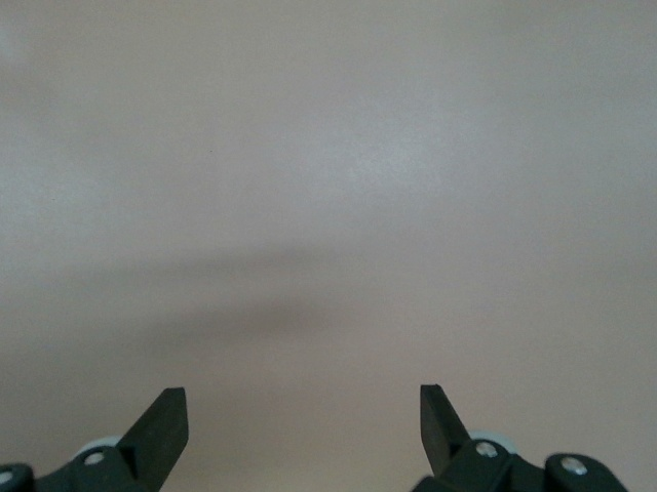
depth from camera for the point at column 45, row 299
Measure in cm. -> It's roughly 61.8 centimetres from the lens.
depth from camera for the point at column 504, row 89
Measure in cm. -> It's roughly 58.8 centimetres from the lens.
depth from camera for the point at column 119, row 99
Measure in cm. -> It's roughly 58.6 centimetres from the lens.
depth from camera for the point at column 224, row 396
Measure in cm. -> It's roughly 63.7 centimetres from the lens.
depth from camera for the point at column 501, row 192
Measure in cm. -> It's roughly 60.5 centimetres from the lens.
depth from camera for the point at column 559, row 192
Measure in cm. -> It's roughly 60.6 centimetres from the lens.
